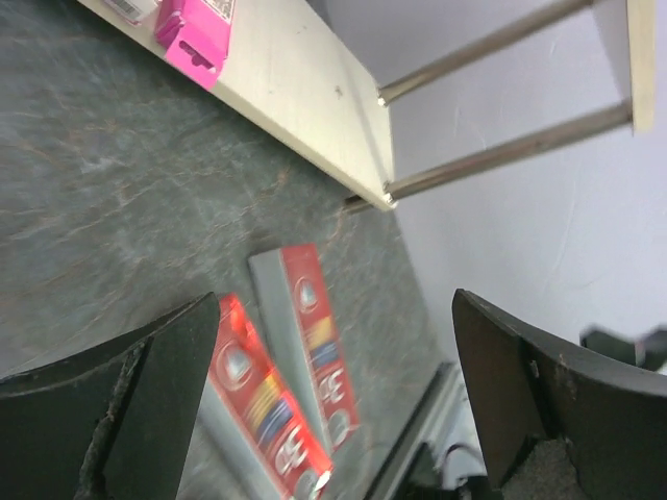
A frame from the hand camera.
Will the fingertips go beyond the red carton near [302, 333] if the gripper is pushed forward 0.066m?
no

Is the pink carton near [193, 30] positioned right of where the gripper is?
no

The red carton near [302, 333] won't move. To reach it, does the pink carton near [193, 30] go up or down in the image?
down

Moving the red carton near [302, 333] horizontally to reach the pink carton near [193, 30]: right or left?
left

